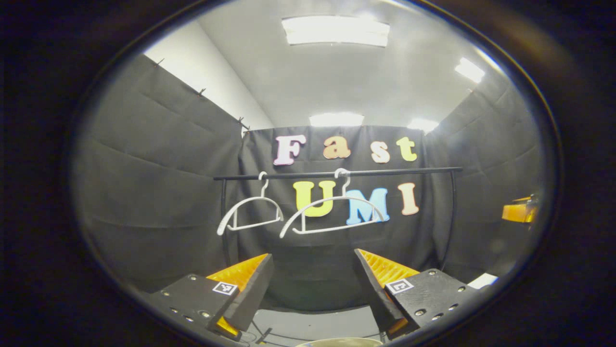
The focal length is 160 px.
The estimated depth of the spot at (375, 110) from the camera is 262 centimetres.
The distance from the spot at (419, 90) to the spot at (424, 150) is 185 centimetres.
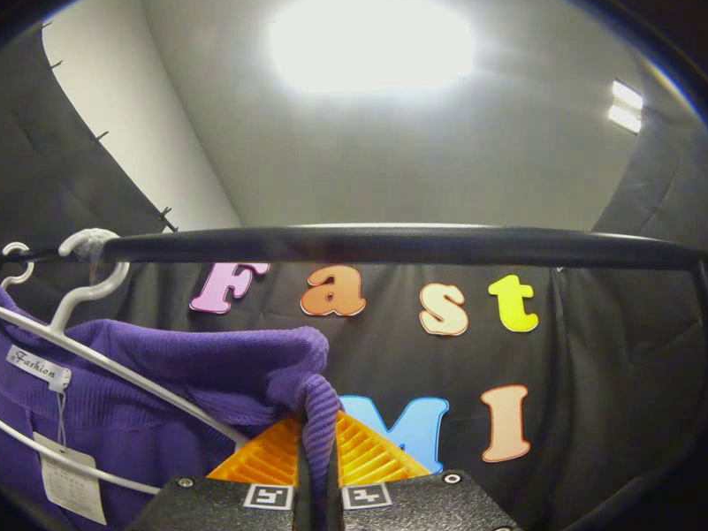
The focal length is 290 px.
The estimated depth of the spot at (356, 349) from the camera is 84 centimetres.
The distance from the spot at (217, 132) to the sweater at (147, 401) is 229 centimetres.
